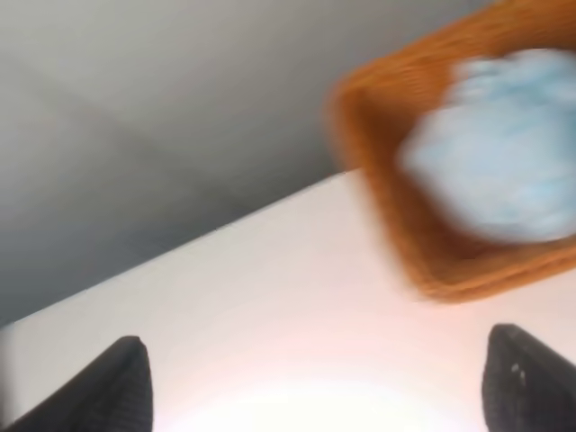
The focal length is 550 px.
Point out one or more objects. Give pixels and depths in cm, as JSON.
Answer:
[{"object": "puff", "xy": [504, 144], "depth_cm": 39.6}, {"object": "basket", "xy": [388, 216], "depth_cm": 41.9}]

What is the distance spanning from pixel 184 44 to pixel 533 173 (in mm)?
290

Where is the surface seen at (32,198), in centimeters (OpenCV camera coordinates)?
(-26.0, -1.5, 56.6)

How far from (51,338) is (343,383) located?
32.9 centimetres

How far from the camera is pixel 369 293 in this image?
47.3cm

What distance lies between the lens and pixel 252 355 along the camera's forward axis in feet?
1.63

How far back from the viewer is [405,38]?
0.55 metres

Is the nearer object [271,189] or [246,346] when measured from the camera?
[246,346]

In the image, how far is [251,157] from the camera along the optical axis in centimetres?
63.5

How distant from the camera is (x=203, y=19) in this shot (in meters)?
0.45

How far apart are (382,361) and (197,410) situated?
0.579ft

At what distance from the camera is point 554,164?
38.1 cm

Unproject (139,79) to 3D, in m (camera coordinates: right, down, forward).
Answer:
(-0.127, -0.115, 0.475)

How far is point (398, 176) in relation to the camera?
0.45m

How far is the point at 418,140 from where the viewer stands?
18.13 inches

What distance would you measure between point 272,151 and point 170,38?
0.22 m

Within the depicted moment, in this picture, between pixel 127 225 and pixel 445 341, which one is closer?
pixel 445 341
